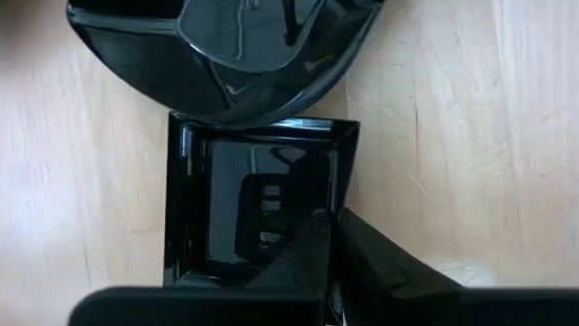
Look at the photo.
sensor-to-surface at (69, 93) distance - 143 mm
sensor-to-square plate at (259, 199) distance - 114 mm
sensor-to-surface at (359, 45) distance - 93 mm
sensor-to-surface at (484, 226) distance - 103 mm
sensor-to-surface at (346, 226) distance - 89 mm
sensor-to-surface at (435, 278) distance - 60 mm
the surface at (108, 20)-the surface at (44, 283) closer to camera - the surface at (108, 20)
